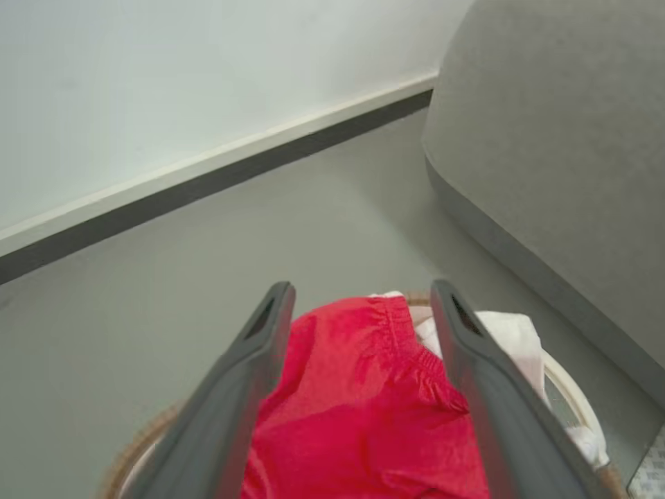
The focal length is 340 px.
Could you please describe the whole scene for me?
Two dark gripper fingers reach in from the bottom of the view, over a round container holding bright red fabric and some white material. Behind it is a plain grey floor that meets a pale wall with a dark strip along its base. A large grey piece that looks like upholstered furniture stands on the right.
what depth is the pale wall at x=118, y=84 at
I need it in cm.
39cm
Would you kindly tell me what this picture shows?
It shows a gripper's two dark fingers above a round container of red and white fabric on a grey floor, with a pale wall and a large grey object nearby.
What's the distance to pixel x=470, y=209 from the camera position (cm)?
41cm
